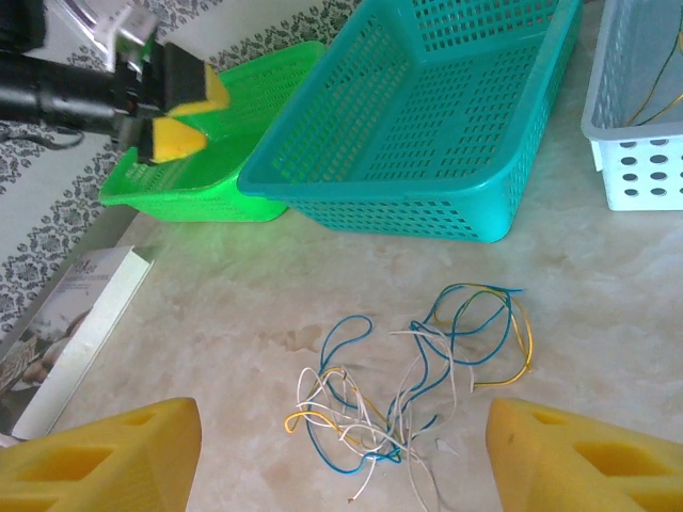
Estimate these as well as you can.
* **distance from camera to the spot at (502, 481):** 8.6 centimetres
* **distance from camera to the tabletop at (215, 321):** 46.6 centimetres
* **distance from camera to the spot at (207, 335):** 45.9 centimetres
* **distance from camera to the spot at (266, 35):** 68.0 centimetres
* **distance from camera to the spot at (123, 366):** 50.8 centimetres
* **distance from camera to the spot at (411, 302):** 34.6 centimetres
